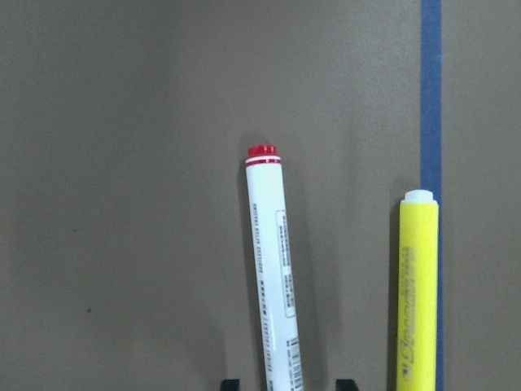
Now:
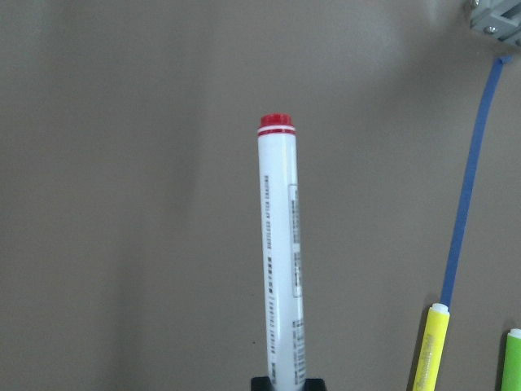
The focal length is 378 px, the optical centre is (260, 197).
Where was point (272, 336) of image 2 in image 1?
moved
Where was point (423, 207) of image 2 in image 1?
[358, 36]
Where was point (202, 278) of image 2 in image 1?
out of view
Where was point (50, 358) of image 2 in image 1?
out of view
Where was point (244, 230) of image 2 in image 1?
[51, 128]
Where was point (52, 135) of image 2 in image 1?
out of view
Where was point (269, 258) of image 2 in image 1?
moved
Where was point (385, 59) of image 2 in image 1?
out of view
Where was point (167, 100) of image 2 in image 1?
out of view
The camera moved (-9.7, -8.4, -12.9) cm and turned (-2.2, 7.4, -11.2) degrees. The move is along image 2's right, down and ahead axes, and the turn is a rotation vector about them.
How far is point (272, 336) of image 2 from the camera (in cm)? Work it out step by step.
Same point in image 1: it moved, so can't triangulate
Depth ≈ 13.8 cm
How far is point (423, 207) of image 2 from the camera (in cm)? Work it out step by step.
Same point in image 1: (358, 36)
Lens distortion: small
Corrected for the turn = (358, 36) rotated by (2.2, -7.4, 11.2) degrees = (339, 41)
Shift in y = 41 − 207 = -166 px
Pixels from centre = 41 − 197 = -156 px
Depth = (focal length × move down − pixels from centre × move ahead) ÷ shift = (378 × (-8.4) − (-156) × (-12.9)) ÷ (-166) = (-3175.2 − 2012.4) ÷ (-166) = -5187.6 ÷ (-166) = 31.3 cm
